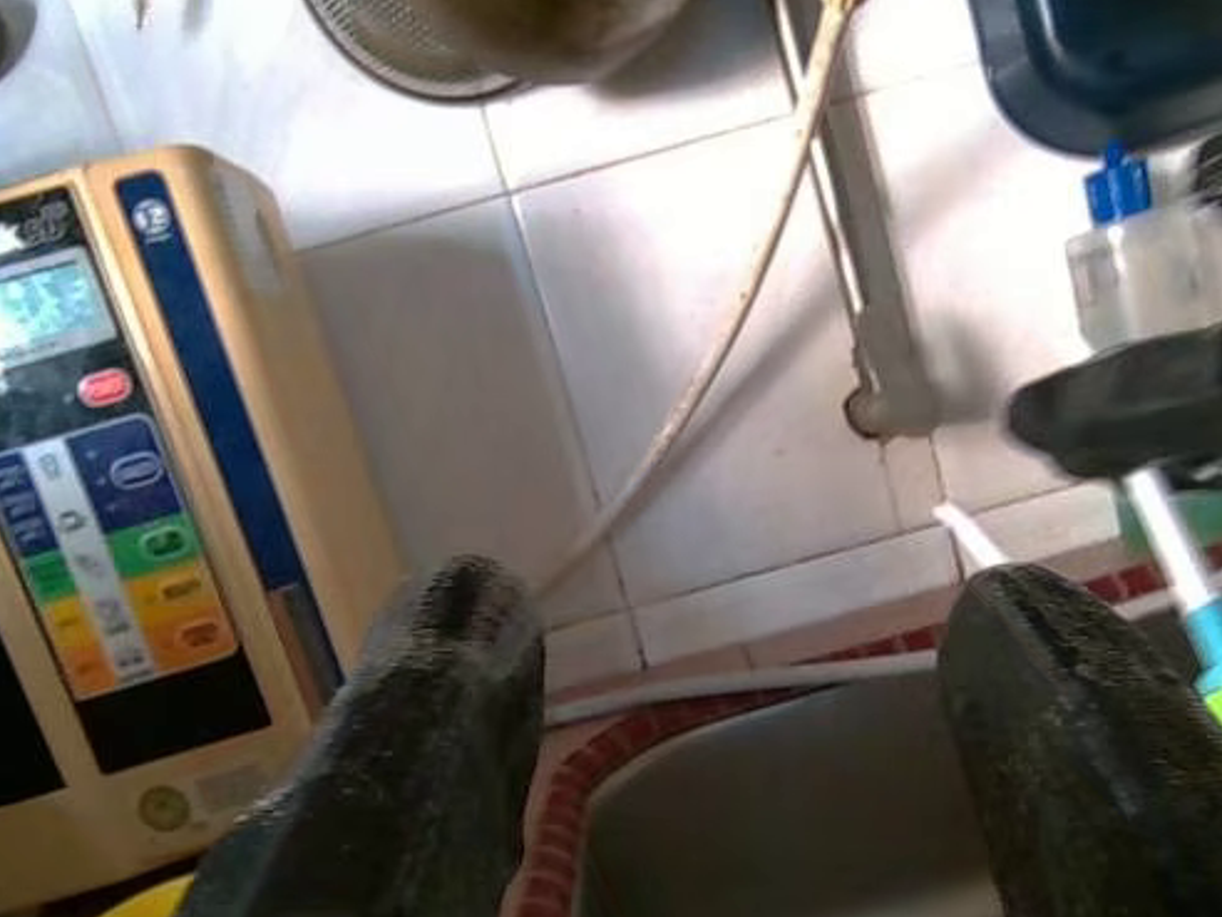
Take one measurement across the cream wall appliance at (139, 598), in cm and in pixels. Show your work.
True size ≈ 28.2 cm
Opposite edges: (139, 157), (139, 871)
Size in the image = 871 - 157 = 714 px
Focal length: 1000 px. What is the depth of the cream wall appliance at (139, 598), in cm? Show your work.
Distance = focal length · true size / size in the image = 1000 · 28.2 / 714 = 39.5 cm
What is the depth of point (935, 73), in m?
0.547
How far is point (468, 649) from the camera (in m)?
0.082
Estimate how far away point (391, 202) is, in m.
0.545
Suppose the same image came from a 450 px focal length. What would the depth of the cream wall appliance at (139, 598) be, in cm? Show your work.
Distance = focal length · true size / size in the image = 450 · 28.2 / 714 = 17.8 cm
